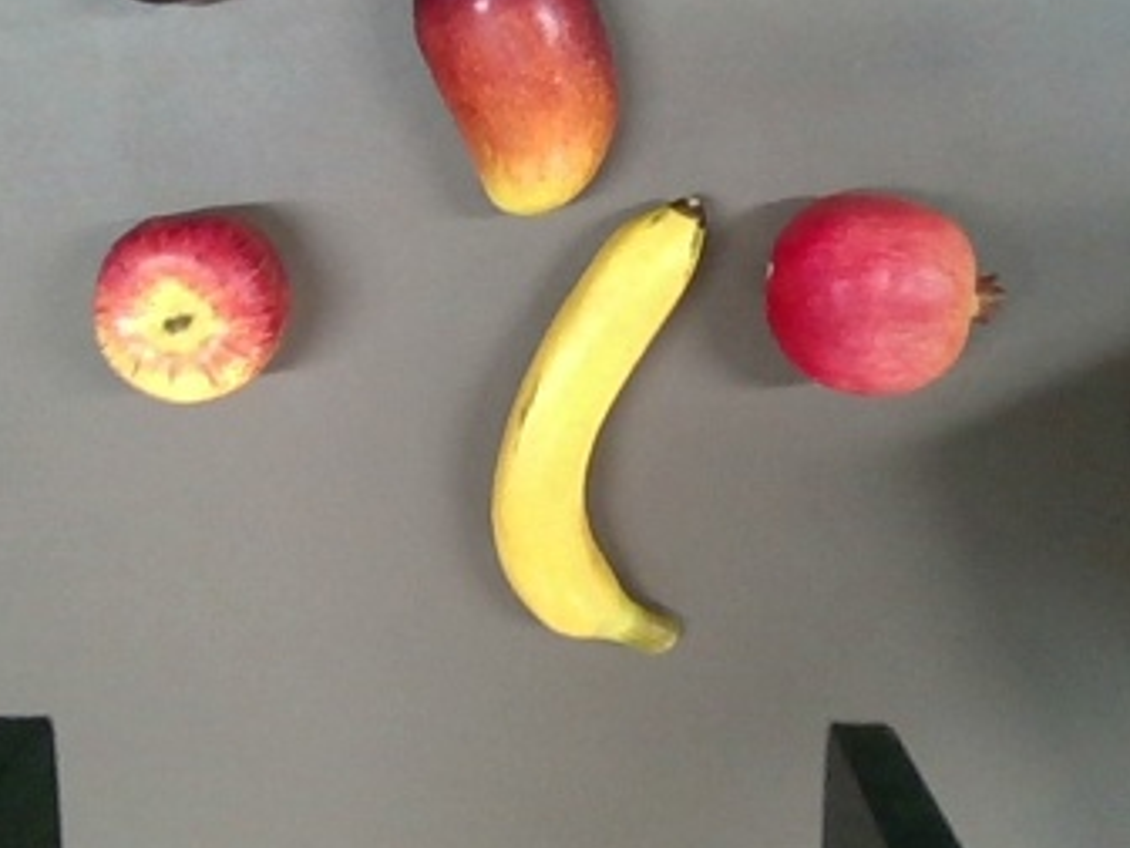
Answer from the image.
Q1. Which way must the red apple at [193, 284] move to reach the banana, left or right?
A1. Right.

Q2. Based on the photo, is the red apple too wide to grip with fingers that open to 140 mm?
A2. No.

